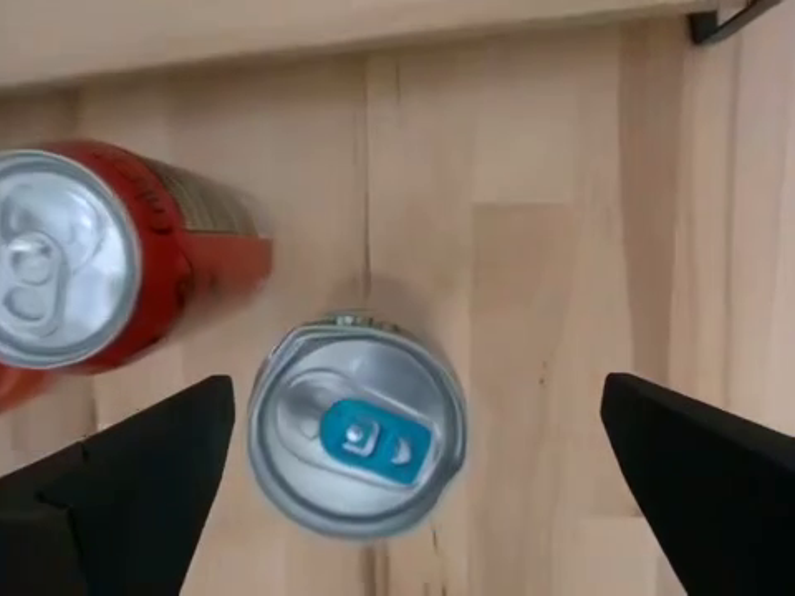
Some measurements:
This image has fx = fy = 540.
**Question:** so is the red can at <47, 280> left of the tool tip or what
Reply YES or NO.
**Answer:** YES

**Question:** Hand frame: the red can at <47, 280>'s up/down offset from the tool axis?
**Answer:** Approximately 0.015 meters up.

